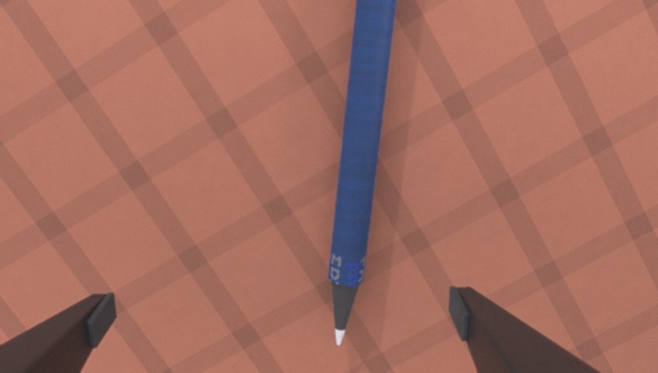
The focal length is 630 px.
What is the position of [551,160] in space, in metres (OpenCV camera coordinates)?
(0.055, -0.006, 0.156)

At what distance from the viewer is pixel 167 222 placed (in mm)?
159

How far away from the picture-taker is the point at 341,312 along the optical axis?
6.24 inches

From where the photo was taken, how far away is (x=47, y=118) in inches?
5.97

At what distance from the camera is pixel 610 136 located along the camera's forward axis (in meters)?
0.15

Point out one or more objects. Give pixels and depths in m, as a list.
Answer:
- pen (359, 152): 0.146 m

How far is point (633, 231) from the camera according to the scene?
16.1 cm

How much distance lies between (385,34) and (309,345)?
8.4 cm

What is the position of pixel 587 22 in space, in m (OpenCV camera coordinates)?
(0.061, -0.039, 0.148)

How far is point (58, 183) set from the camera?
0.511ft

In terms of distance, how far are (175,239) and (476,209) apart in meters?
0.08

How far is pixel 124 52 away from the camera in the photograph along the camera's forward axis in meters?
0.15

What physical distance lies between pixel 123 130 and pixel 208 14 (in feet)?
0.12

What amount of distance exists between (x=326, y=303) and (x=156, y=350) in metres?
0.05

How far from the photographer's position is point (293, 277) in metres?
0.16
